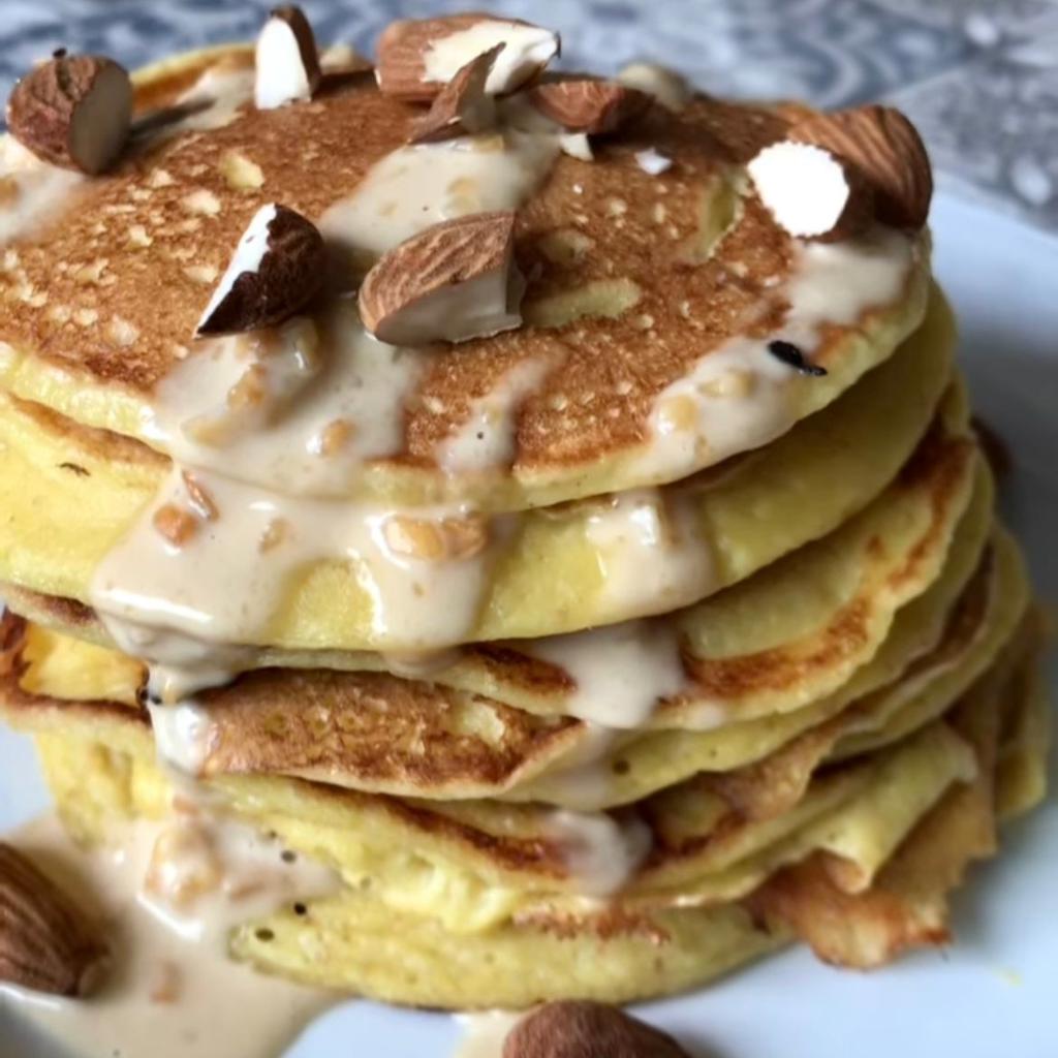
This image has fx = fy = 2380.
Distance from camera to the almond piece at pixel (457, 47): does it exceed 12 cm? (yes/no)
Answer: Yes.
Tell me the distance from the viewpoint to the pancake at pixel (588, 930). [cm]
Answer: Depth: 24.8 cm.
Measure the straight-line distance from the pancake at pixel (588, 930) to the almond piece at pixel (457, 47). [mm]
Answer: That's roughly 97 mm.
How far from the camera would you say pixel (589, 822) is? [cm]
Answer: It's roughly 24.2 cm from the lens.
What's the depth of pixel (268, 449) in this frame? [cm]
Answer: Approximately 21.8 cm.
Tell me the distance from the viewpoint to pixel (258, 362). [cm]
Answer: Estimated at 22.1 cm.
